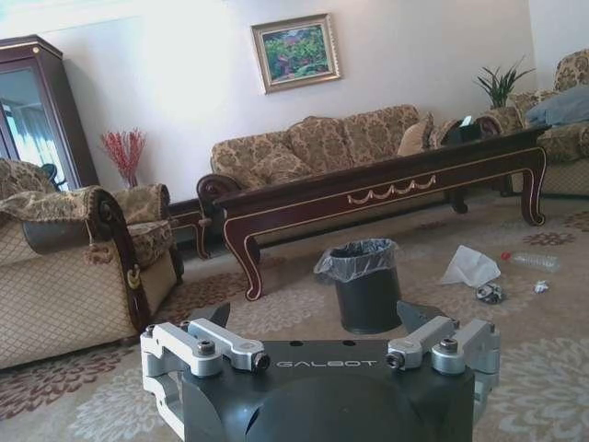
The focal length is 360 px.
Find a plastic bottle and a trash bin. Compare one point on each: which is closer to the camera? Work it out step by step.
Plastic bottle: at (545, 262), depth ≈ 130.6 cm
Trash bin: at (361, 266), depth ≈ 113.9 cm
Compare the depths: 113.9 < 130.6
Closer: trash bin
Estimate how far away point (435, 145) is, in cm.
293.0
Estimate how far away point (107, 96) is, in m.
3.460
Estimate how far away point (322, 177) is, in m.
1.599
